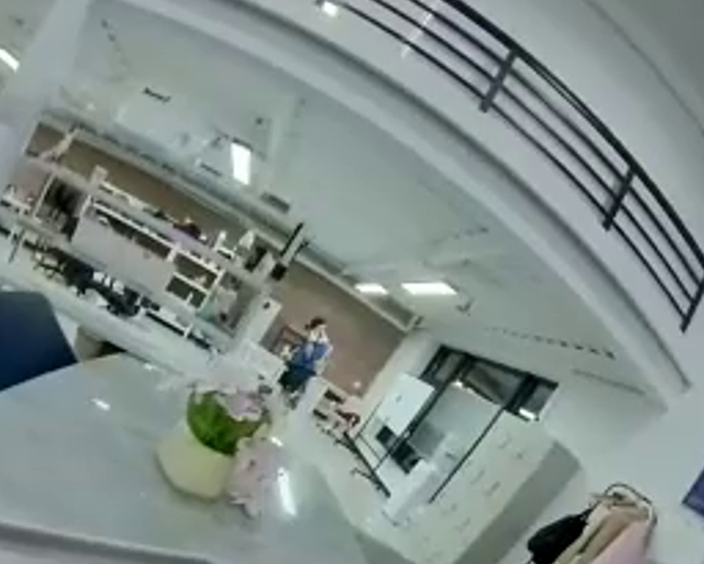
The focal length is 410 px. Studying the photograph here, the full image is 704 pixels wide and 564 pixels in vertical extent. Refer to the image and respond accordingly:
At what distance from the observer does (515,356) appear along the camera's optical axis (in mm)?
5454

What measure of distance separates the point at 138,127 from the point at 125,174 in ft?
9.721

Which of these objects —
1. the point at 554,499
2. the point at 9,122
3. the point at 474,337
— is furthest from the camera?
the point at 474,337

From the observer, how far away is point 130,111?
7.852 feet

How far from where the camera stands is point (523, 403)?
5362 mm

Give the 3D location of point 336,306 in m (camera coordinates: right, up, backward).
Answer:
(-0.205, -0.339, -6.080)

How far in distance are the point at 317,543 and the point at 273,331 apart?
17.589 ft

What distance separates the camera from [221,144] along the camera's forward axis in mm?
4339

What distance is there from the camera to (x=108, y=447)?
0.468 metres

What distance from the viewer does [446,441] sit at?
5.082 metres

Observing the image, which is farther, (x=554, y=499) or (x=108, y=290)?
(x=108, y=290)

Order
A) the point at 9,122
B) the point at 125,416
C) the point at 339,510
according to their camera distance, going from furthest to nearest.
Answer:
the point at 9,122 → the point at 339,510 → the point at 125,416

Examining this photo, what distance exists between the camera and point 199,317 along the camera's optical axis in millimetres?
2633

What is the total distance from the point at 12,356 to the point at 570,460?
4.439 meters

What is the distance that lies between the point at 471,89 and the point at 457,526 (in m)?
3.704

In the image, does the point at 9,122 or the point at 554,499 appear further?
the point at 554,499

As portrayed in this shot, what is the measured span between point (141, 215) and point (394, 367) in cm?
451.3

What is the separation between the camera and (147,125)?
2472 millimetres

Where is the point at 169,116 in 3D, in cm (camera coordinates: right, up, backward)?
(-104.1, 108.5, -249.7)

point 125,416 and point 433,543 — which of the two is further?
point 433,543

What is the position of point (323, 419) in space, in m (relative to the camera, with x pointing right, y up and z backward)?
(-0.352, -1.955, -5.908)

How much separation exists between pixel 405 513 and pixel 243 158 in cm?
435.2

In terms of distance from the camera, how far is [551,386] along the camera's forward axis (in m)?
5.191
